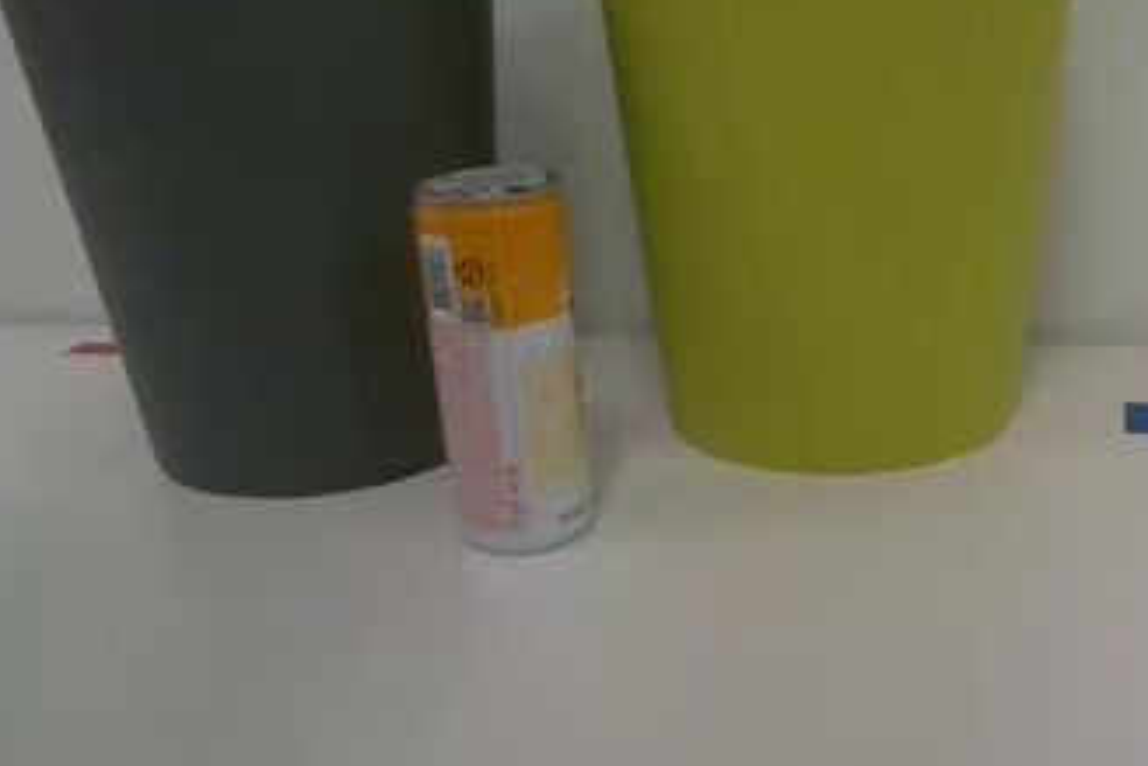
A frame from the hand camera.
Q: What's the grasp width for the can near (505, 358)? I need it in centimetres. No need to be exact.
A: In reality, the can near (505, 358) is 5cm wide.
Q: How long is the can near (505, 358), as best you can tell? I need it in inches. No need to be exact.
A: The span of the can near (505, 358) along its longest direction is 5in.
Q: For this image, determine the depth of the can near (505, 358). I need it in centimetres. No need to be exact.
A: The can near (505, 358) appears at a camera distance of 48cm.
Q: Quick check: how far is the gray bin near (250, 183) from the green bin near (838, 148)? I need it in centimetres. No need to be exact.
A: The direct distance between the gray bin near (250, 183) and the green bin near (838, 148) works out to 22cm.
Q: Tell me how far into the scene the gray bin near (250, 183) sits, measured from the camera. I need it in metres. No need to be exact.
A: Seen from the camera, the gray bin near (250, 183) lies at a depth of 0.51m.
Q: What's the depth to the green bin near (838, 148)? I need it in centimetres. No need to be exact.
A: The distance between the lens and the green bin near (838, 148) is 50cm.
